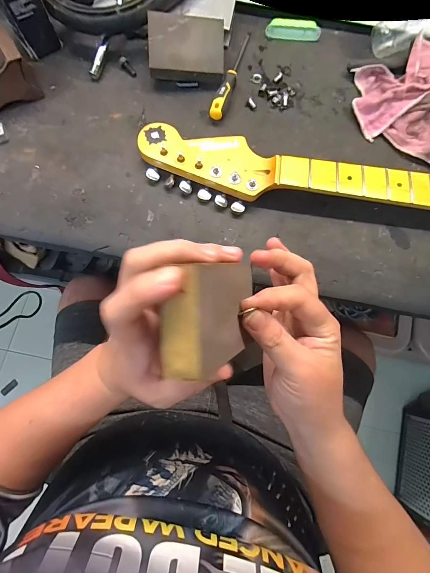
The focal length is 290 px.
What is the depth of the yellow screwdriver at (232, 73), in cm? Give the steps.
Opposite edges: (248, 33), (213, 121)
True size across the line of sight ≈ 13.4 cm
Apparent size = √((248 − 213)² + (121 − 33)²) = 95 px
Distance from the camera = focal length × true size / apparent size = 290 × 13.4 / 95 = 40.9 cm
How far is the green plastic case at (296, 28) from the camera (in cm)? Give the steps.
Opposite edges: (265, 28), (321, 32)
True size across the line of sight ≈ 8.4 cm
Apparent size = √((321 − 265)² + (32 − 28)²) = 56 px
Distance from the camera = focal length × true size / apparent size = 290 × 8.4 / 56 = 43.5 cm
